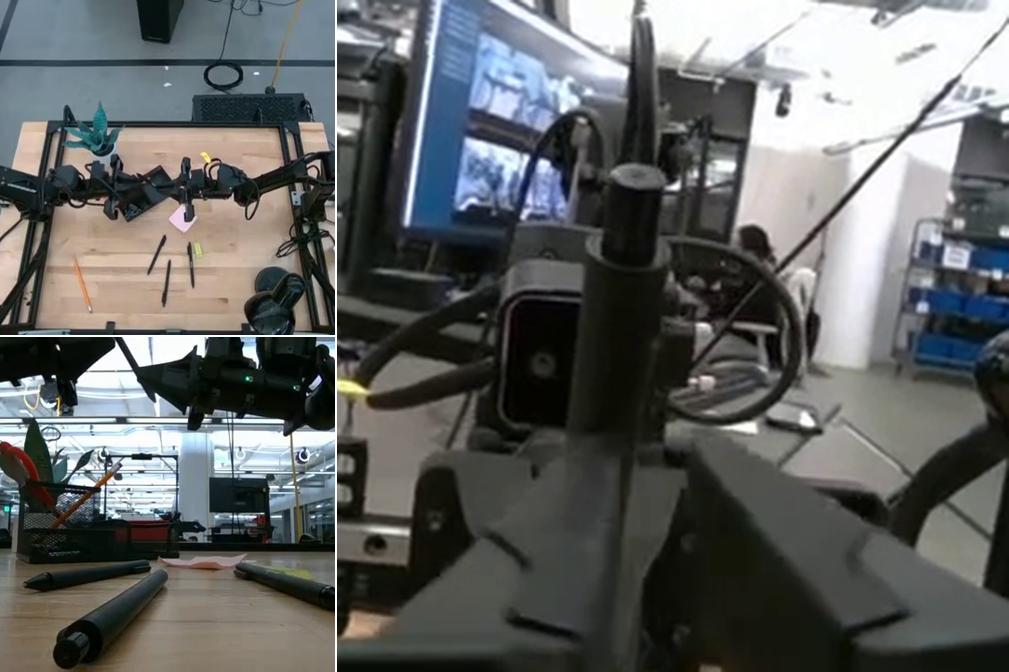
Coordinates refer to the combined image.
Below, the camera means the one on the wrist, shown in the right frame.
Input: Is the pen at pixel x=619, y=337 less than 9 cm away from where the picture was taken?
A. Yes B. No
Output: B
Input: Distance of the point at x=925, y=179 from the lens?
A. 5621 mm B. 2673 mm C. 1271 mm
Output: A
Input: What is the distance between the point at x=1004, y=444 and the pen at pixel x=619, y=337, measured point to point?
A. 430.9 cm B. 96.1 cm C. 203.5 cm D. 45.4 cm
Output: D
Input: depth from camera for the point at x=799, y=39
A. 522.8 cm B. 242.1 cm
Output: A
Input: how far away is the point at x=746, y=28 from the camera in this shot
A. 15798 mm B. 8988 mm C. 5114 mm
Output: C
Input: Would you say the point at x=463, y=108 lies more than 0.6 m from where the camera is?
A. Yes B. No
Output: A
